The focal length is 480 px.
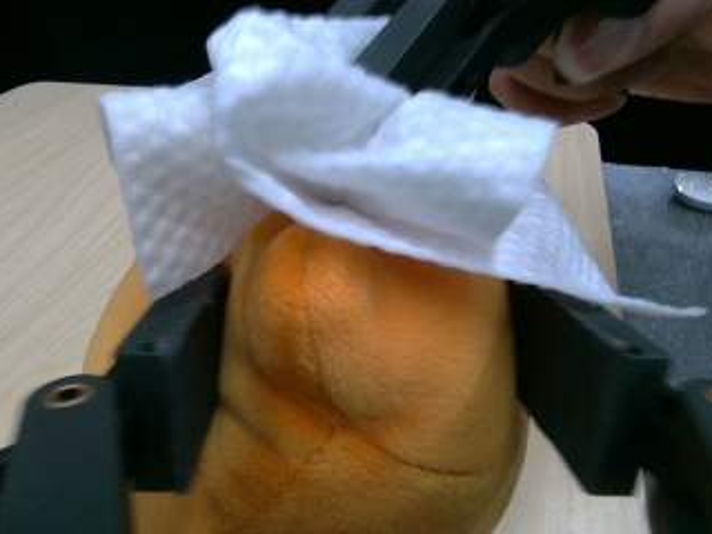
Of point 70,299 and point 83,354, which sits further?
point 70,299

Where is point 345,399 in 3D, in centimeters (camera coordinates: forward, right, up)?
(7.1, -0.2, -1.9)

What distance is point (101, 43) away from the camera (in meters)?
1.169

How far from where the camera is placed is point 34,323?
9.42 inches

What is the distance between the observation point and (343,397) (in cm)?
7.1

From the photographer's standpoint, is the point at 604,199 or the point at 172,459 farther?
the point at 604,199

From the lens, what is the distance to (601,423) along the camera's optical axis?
65mm

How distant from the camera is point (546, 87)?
0.530ft

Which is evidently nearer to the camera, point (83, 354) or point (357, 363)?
point (357, 363)

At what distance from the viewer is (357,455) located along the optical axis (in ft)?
0.228

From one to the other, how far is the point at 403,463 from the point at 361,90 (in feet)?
0.181

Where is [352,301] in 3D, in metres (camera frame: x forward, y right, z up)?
(0.073, -0.001, -0.005)

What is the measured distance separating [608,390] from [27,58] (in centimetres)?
160.6

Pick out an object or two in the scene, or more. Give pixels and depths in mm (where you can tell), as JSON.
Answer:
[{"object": "white wet wipe", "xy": [352, 156]}, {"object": "orange plush toy", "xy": [363, 368], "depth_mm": 70}]

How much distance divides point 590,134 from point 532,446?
11.11 inches

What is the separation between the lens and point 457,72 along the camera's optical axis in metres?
0.088

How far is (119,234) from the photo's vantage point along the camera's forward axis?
11.69 inches

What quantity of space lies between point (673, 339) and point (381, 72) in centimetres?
124.5
